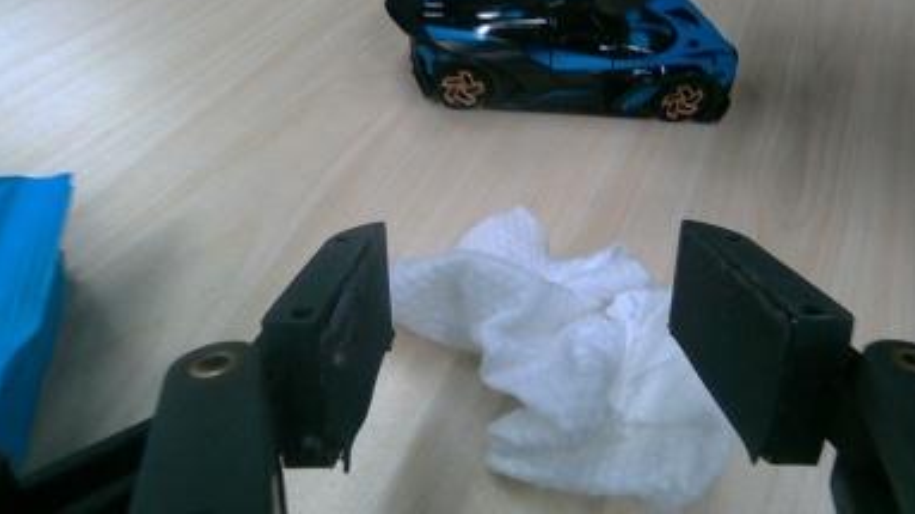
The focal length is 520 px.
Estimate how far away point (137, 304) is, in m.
0.154
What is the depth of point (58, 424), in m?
0.133
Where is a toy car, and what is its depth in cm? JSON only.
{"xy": [519, 46], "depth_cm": 19.8}
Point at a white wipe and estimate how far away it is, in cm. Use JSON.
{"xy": [615, 431], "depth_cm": 13.1}
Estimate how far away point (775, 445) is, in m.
0.068
